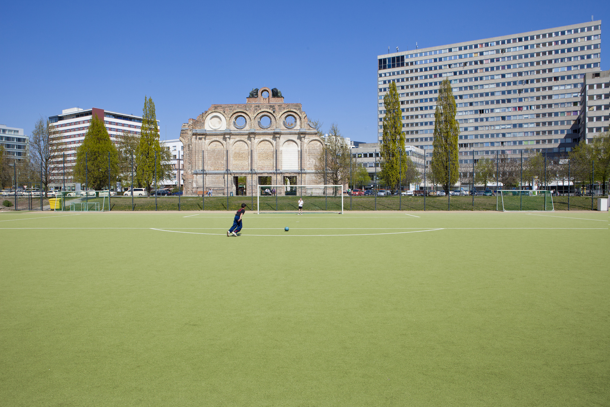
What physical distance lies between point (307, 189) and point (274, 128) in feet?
39.8

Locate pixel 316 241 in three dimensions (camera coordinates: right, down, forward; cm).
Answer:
(45, 144, 1425)

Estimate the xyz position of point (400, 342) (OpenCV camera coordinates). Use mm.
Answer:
(1194, 1742, 4758)

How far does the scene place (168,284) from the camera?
25.6ft

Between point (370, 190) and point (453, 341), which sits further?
point (370, 190)

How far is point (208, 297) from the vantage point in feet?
22.4

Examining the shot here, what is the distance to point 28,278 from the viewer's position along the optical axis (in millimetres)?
8297

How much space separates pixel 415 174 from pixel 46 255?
62.1m

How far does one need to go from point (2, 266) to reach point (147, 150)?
4798 cm

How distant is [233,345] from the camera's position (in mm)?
4672

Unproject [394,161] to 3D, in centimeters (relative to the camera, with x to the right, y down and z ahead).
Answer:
(1112, -529, 4731)

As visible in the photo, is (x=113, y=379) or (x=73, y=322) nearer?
(x=113, y=379)

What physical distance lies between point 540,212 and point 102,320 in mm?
35319

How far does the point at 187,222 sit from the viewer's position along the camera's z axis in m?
23.6

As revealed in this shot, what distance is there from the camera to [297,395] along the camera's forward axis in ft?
11.6

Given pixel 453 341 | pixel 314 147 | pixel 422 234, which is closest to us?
pixel 453 341

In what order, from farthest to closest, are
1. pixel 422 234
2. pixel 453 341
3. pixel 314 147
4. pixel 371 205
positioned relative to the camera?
pixel 314 147 → pixel 371 205 → pixel 422 234 → pixel 453 341

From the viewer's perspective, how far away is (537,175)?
63.3 m

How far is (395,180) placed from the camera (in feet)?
140

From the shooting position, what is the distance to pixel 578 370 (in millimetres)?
4000

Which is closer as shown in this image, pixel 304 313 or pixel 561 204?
pixel 304 313

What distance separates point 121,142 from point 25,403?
8012cm

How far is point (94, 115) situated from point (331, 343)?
6320 centimetres
